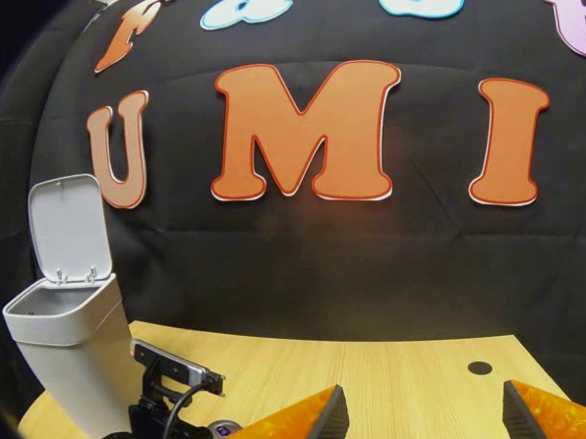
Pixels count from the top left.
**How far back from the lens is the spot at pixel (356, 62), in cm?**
54.9 cm

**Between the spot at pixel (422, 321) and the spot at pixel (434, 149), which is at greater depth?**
the spot at pixel (422, 321)

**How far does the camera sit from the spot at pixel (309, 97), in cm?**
58.8 cm

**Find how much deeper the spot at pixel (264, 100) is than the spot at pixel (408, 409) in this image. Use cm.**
17.5 cm

